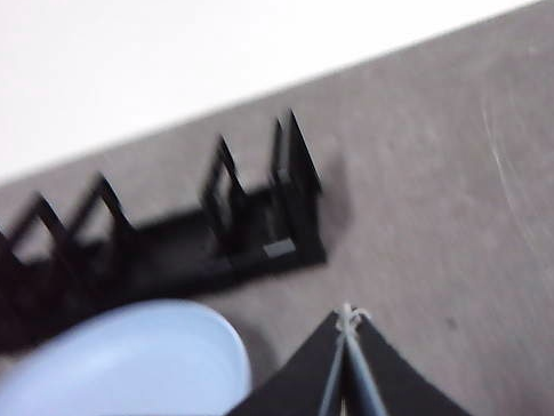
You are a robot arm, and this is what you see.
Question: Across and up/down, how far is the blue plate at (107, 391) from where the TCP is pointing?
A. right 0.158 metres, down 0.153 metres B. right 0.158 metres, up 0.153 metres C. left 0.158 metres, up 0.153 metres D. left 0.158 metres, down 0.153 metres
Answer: D.

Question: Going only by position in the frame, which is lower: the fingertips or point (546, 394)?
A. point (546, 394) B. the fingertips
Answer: A.

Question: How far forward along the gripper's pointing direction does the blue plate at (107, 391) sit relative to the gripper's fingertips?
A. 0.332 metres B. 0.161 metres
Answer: B.

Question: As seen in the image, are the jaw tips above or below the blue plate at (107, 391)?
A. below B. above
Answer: B.

